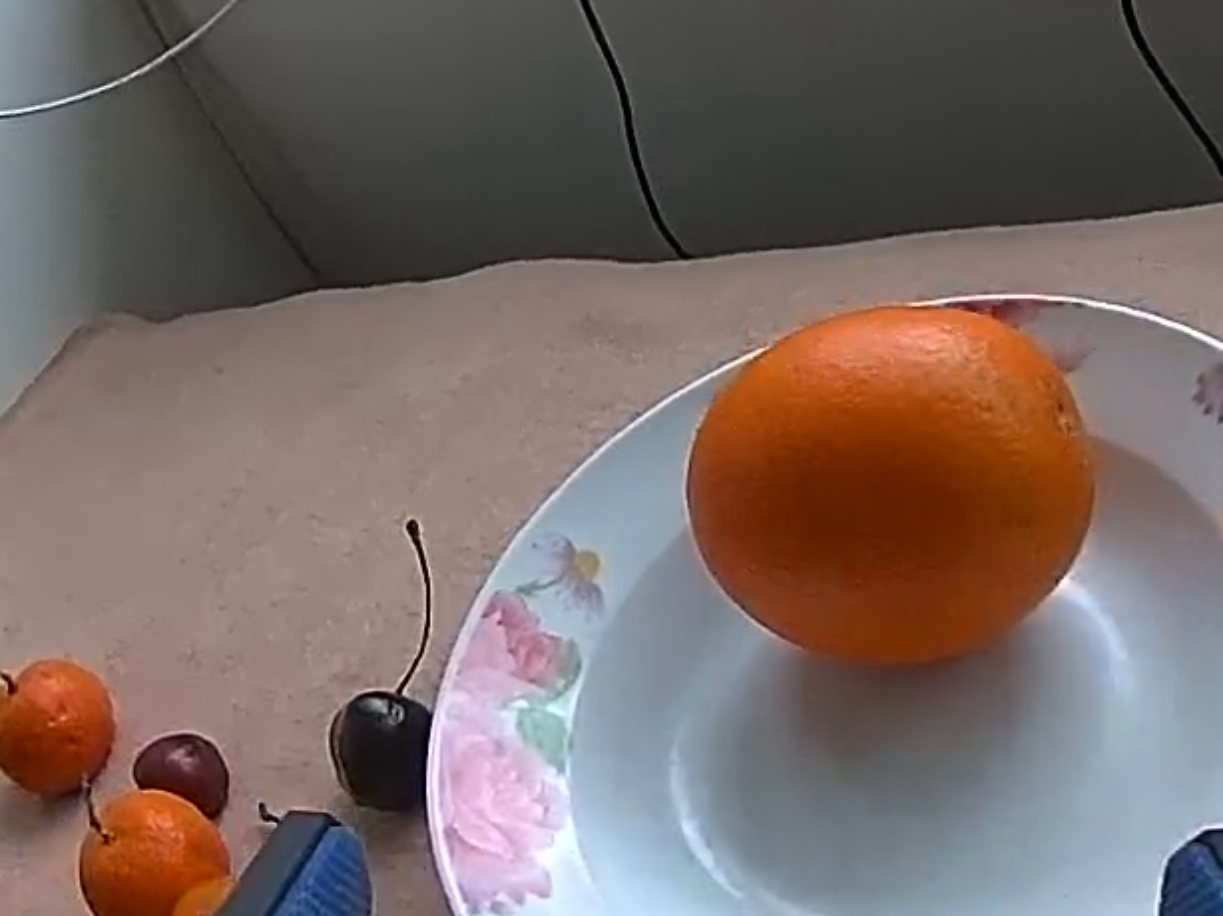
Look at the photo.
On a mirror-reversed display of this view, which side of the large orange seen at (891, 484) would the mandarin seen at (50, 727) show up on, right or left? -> Right
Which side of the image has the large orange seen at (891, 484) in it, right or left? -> Right
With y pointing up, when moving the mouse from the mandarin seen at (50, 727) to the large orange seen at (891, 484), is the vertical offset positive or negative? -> Positive
